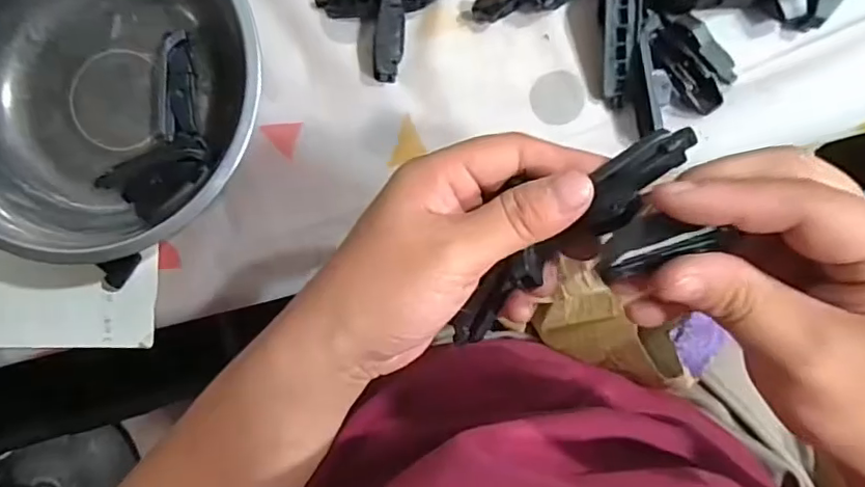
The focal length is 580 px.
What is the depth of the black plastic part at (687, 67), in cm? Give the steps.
Edges: (662, 22), (709, 114)
Actual size ~ 5.8 cm
Size in the image = sqrt((709 - 662)**2 + (114 - 22)**2) = 103 px
Depth = focal length * actual size / size in the image = 580 * 5.8 / 103 = 32.7 cm
